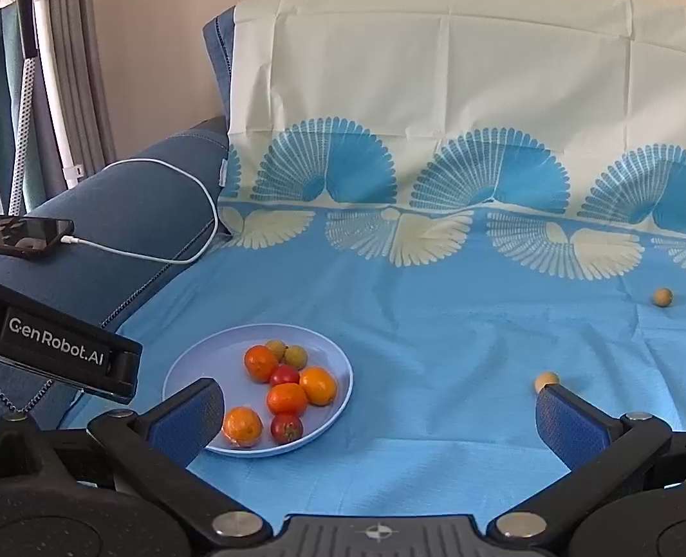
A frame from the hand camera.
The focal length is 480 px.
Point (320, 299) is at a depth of 0.642 meters.
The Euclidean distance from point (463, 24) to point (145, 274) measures 0.639 meters.
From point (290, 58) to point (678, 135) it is 0.692 meters.
